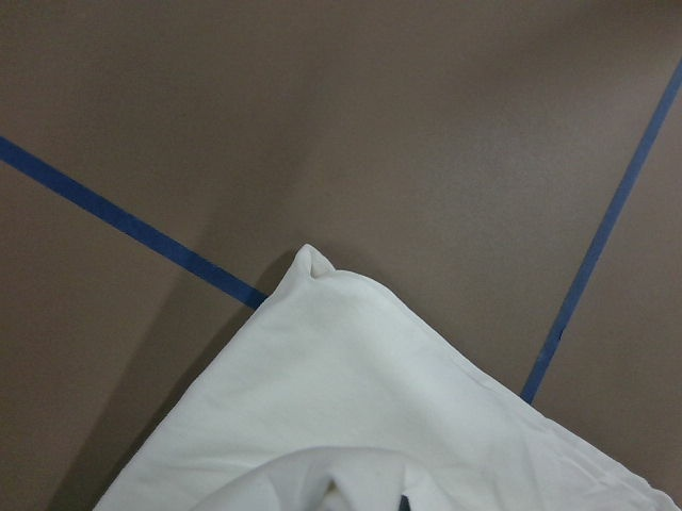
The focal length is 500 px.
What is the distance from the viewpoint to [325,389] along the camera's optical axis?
274 mm

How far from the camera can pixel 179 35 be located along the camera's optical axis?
10.49 inches

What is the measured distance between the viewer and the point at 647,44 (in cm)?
34.8

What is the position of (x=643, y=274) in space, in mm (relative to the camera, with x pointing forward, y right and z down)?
(339, 207, 11)

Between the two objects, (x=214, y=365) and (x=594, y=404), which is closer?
(x=214, y=365)

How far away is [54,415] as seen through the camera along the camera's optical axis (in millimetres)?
244

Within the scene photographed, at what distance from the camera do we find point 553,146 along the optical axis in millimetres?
324

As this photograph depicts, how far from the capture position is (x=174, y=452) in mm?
252

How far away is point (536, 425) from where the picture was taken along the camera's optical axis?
310mm

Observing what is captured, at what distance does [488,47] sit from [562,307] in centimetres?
17.3

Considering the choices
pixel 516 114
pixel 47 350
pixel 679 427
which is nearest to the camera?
pixel 47 350

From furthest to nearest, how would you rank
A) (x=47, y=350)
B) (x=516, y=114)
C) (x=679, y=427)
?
(x=679, y=427) > (x=516, y=114) > (x=47, y=350)

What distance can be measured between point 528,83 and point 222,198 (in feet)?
0.687

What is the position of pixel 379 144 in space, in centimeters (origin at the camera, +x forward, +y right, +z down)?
(29.3, 2.3, -6.8)

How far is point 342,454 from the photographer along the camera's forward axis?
0.649 ft

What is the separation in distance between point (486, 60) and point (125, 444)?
305 mm

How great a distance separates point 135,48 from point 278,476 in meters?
0.225

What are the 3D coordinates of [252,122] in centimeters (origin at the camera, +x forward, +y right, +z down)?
(27.4, -5.0, -7.5)

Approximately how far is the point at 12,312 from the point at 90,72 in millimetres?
127

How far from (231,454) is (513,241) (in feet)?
0.683

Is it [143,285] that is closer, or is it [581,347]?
[143,285]

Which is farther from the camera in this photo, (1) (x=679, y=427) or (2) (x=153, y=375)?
(1) (x=679, y=427)

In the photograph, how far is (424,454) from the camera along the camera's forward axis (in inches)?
11.41
